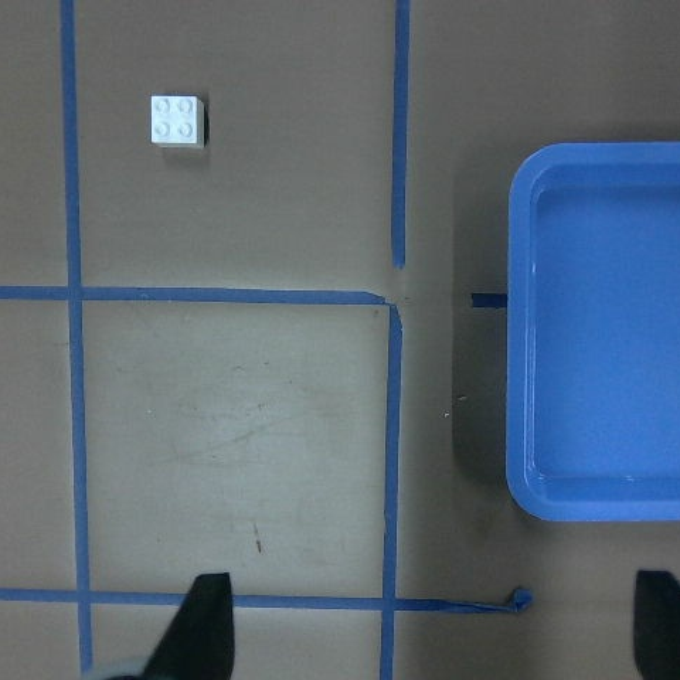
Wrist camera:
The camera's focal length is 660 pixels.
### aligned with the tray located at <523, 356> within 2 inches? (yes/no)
no

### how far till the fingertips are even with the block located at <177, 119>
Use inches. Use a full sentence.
Only counting the approach direction, the block located at <177, 119> is forward of the fingertip plane by 12.8 inches.

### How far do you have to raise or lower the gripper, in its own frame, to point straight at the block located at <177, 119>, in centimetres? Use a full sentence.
The up/down move of the end effector in its own frame that lines it up with the block located at <177, 119> is 18.0 centimetres up.

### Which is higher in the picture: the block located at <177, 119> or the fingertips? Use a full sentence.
The block located at <177, 119> is higher in the picture.

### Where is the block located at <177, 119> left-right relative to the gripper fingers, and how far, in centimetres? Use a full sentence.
I need to move sideways to line up with the block located at <177, 119>, and the move is 16.3 centimetres left.

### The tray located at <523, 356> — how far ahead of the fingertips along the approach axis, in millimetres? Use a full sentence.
The axial distance from the jaws to the tray located at <523, 356> is 306 millimetres.

